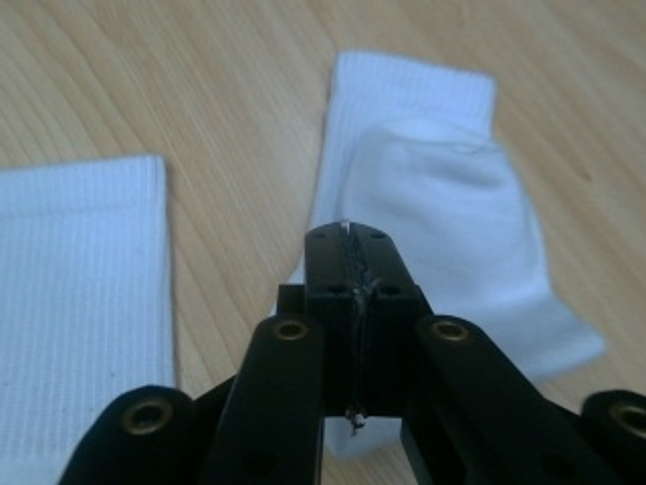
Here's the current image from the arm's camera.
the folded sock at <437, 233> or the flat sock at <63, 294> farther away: the folded sock
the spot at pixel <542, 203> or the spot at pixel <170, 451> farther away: the spot at pixel <542, 203>
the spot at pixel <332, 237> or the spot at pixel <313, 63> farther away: the spot at pixel <313, 63>
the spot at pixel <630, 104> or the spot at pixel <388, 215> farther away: the spot at pixel <630, 104>
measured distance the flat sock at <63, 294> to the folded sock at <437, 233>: 13.6 centimetres
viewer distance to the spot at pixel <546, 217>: 18.5 centimetres
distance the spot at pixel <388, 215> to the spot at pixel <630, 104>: 13.6 centimetres
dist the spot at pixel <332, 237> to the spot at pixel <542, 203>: 12.2 centimetres
